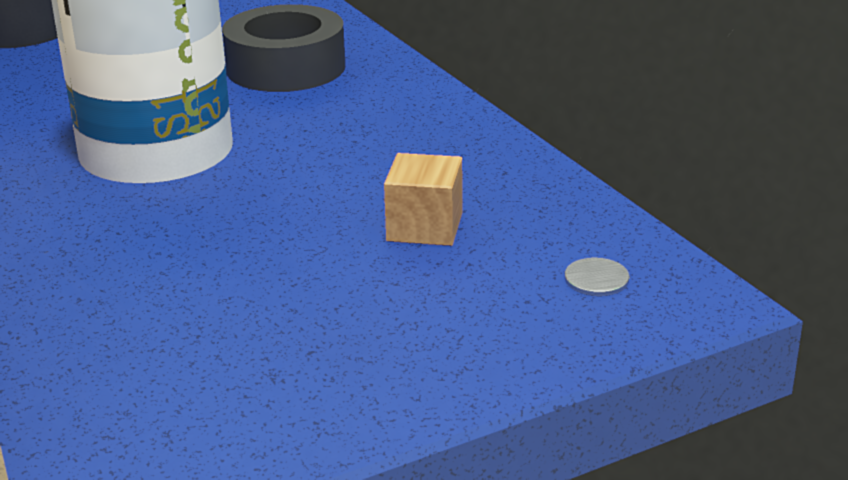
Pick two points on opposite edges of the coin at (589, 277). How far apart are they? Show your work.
Real span ≈ 1.9 cm
Edges: (565, 277), (628, 277)
Span in pixels = 628 - 565 = 63 px
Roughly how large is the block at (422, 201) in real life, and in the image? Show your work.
Real span ≈ 2.9 cm
Edges: (420, 243), (425, 155)
Span in pixels = sqrt((425 - 420)^2 + (243 - 155)^2) = 88 px
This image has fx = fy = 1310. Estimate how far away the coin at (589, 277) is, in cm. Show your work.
Distance from the camera = focal length * real span / span in pixels = 1310 * 1.9 / 63 = 39.5 cm
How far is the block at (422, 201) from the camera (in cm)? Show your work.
Distance from the camera = focal length * real span / span in pixels = 1310 * 2.9 / 88 = 43.2 cm
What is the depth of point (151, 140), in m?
0.453
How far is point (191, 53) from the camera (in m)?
0.446
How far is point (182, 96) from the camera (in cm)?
45.0
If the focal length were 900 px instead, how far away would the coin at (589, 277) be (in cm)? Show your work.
Distance from the camera = focal length * real span / span in pixels = 900 * 1.9 / 63 = 27.1 cm
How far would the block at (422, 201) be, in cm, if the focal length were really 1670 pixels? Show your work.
Distance from the camera = focal length * real span / span in pixels = 1670 * 2.9 / 88 = 55.0 cm
